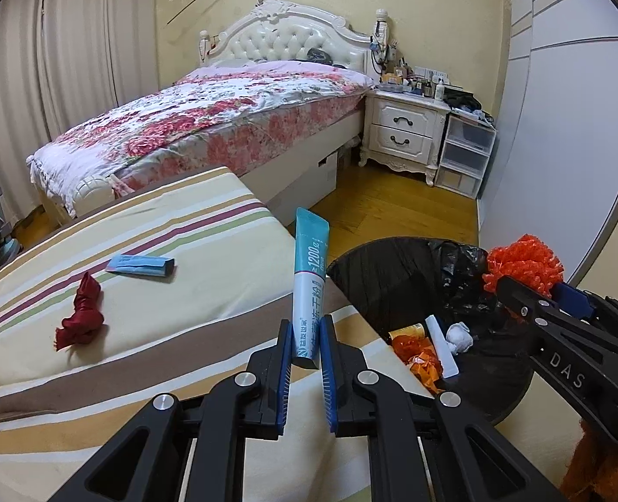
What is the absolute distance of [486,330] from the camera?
29.4 centimetres

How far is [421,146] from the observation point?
148.4 centimetres

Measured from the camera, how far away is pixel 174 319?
6.66 inches

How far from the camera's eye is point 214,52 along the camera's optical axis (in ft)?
6.63

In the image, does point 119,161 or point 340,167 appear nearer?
point 119,161

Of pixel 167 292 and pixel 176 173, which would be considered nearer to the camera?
pixel 167 292

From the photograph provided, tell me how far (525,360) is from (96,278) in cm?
45.0

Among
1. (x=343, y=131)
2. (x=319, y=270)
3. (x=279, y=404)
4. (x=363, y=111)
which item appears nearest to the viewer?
(x=279, y=404)

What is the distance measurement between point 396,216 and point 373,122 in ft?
2.19

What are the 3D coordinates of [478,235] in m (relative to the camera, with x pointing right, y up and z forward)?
(0.914, 0.090, 1.230)

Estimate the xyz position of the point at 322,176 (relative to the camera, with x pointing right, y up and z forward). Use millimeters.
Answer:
(73, 390, 1364)

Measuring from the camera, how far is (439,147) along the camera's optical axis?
1.45 metres

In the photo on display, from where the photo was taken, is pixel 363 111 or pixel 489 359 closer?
pixel 489 359

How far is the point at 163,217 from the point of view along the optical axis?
0.27 m

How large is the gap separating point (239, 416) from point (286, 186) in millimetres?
1107

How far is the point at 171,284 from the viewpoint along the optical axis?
19.3 centimetres

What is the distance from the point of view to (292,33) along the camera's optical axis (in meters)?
1.63

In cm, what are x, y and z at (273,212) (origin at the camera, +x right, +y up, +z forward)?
(-15.0, 16.5, 112.6)

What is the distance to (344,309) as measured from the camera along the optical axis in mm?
178

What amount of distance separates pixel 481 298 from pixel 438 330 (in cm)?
7.6

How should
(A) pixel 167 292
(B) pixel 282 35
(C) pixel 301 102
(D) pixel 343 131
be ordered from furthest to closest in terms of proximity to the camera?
(B) pixel 282 35
(D) pixel 343 131
(C) pixel 301 102
(A) pixel 167 292

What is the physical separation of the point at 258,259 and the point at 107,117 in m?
1.44

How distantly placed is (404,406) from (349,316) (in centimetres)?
11.3
